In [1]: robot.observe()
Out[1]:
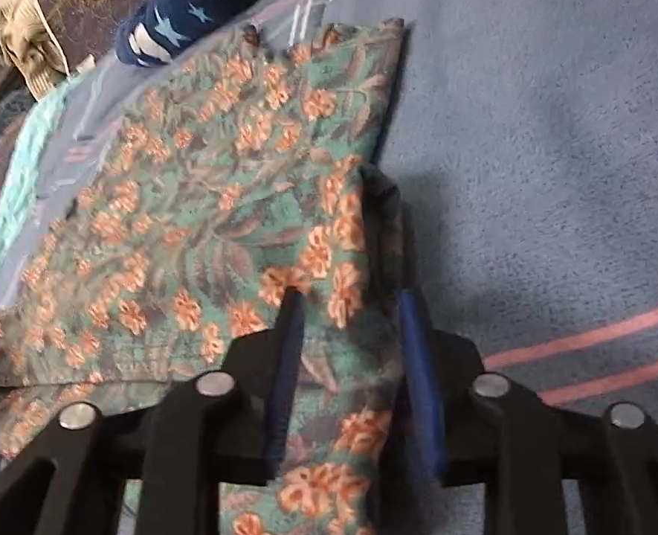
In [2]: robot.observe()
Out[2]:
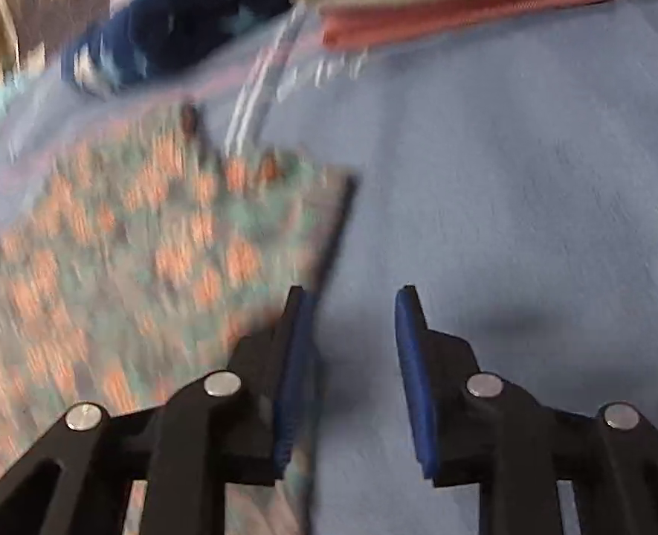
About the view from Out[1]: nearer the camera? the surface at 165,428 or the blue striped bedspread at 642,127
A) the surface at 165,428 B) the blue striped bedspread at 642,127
A) the surface at 165,428
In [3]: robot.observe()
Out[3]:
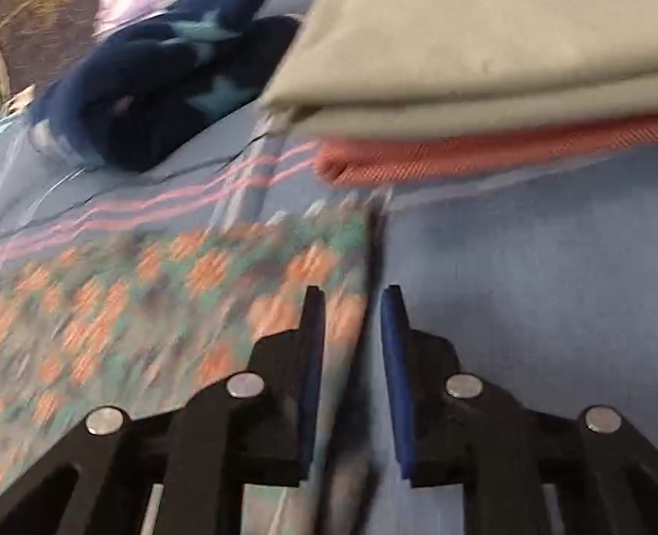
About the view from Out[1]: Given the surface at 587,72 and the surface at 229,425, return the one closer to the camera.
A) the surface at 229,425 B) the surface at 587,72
A) the surface at 229,425
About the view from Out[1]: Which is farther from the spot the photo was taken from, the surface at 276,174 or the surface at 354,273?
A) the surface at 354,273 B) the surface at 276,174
B) the surface at 276,174
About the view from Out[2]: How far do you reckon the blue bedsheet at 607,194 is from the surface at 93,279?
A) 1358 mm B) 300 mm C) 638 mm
B) 300 mm
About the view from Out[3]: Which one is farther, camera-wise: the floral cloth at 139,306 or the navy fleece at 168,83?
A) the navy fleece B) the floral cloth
A) the navy fleece
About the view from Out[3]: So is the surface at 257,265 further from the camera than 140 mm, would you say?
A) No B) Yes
B) Yes
